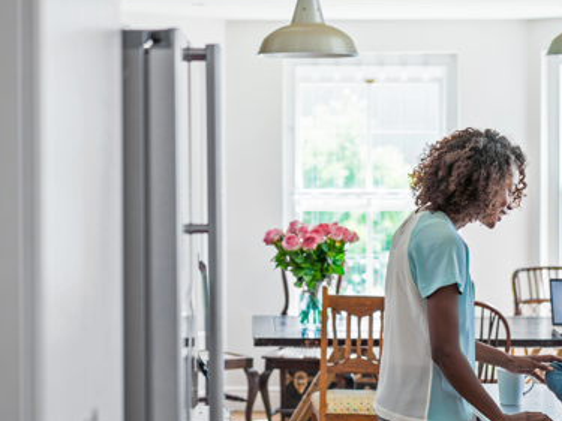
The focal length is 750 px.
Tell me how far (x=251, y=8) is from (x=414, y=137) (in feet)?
5.02

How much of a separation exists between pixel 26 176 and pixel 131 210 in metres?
0.44

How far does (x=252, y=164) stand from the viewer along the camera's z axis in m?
4.98

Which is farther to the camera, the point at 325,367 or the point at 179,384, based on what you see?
the point at 325,367

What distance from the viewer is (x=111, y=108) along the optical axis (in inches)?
46.2

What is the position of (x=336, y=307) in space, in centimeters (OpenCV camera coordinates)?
(23, 40, 311)

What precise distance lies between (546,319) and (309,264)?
124 cm

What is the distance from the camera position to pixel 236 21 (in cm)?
490

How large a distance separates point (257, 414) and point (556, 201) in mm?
2372

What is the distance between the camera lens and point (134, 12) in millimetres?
4276

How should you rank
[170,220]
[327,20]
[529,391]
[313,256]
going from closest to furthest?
[170,220] → [529,391] → [313,256] → [327,20]

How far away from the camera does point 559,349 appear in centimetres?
351

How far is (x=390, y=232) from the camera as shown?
17.1ft

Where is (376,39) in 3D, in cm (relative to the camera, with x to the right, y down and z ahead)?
(64, -114, 497)

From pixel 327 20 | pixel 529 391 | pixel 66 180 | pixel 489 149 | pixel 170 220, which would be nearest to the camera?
pixel 66 180

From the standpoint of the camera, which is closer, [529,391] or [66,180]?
[66,180]

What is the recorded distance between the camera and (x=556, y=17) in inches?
190

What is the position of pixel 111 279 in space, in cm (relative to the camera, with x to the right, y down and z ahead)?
(-27, 11, 118)

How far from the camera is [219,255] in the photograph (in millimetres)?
1327

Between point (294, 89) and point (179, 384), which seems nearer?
point (179, 384)

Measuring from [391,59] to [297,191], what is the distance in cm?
109

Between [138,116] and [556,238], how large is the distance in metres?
4.27

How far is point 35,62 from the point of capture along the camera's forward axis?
82 cm
